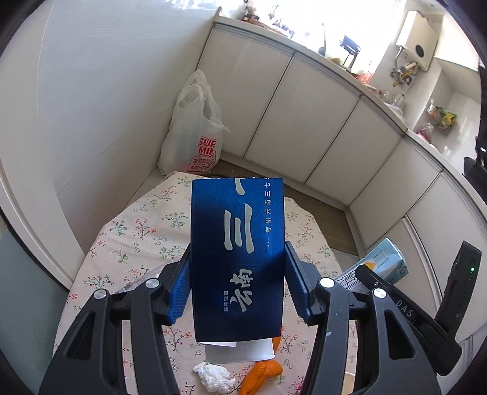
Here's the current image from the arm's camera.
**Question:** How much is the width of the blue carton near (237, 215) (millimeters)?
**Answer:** 53 mm or so.

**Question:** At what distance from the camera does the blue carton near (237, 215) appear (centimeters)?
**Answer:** About 10.6 cm from the camera.

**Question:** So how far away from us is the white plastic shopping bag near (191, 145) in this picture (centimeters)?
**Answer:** Approximately 76.7 cm.

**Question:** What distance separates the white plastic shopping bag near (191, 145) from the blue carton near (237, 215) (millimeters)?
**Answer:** Somewhere around 734 mm.

